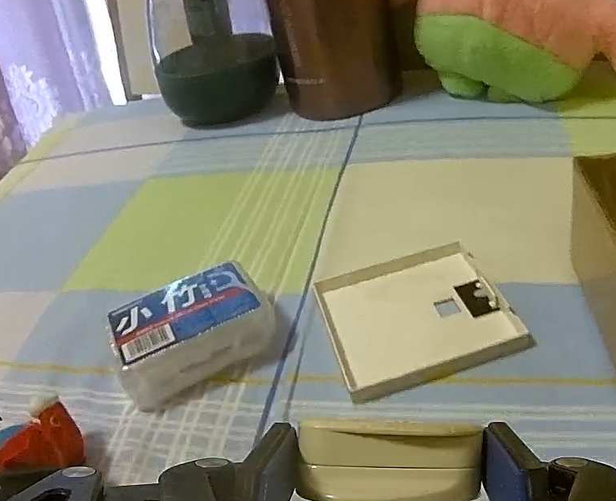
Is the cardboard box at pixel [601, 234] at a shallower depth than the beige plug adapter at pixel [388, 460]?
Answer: no
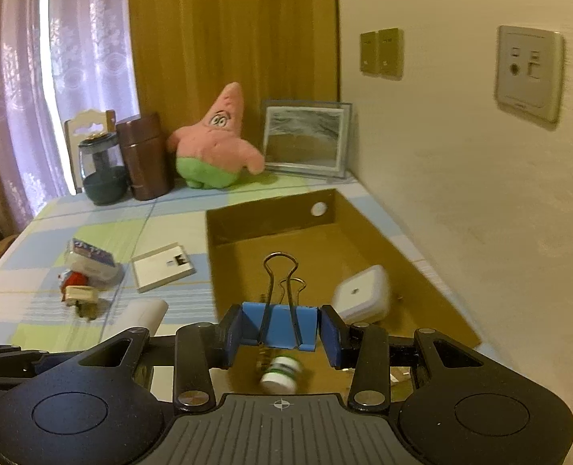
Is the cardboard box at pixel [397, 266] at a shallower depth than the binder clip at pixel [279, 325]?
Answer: no
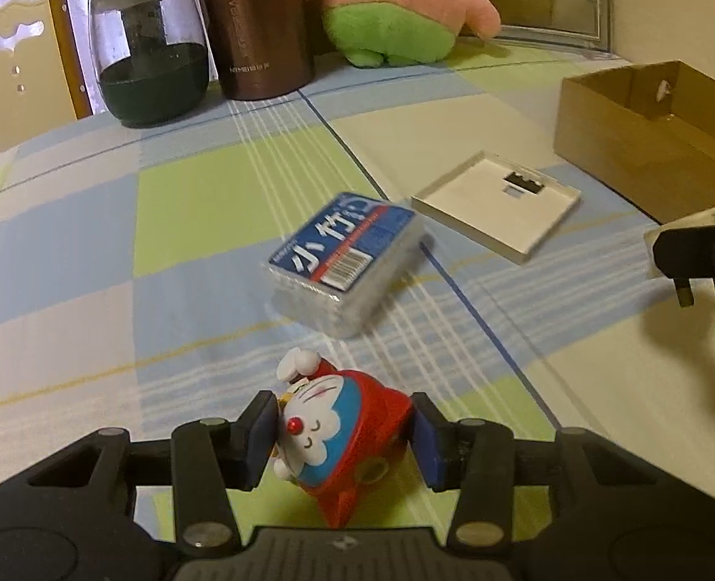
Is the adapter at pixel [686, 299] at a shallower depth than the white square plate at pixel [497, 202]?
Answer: yes
